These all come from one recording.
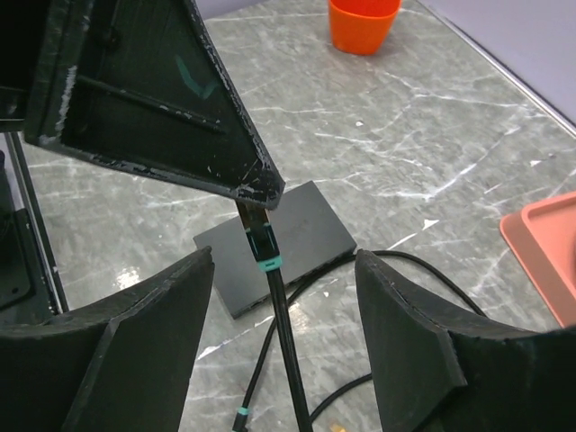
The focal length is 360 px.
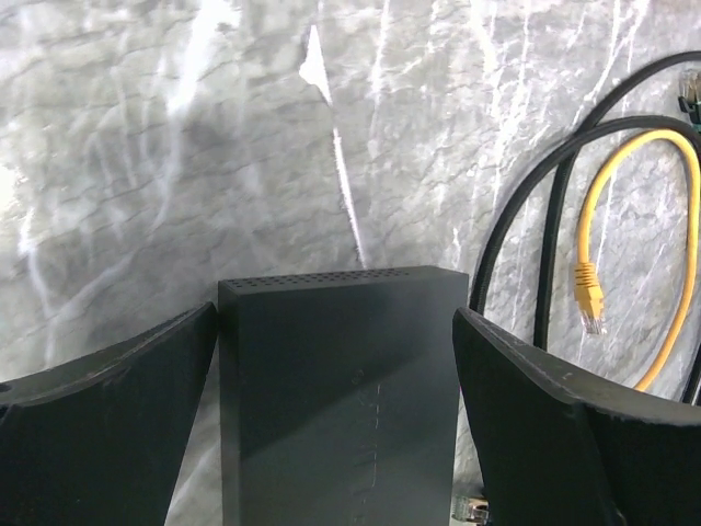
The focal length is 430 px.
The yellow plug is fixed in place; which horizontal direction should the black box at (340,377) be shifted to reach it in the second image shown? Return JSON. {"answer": "right"}
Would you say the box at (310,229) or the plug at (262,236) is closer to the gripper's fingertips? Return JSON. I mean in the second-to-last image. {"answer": "plug"}
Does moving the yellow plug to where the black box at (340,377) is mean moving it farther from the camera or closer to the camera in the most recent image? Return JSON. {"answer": "closer"}
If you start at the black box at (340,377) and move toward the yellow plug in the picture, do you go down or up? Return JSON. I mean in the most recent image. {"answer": "up"}
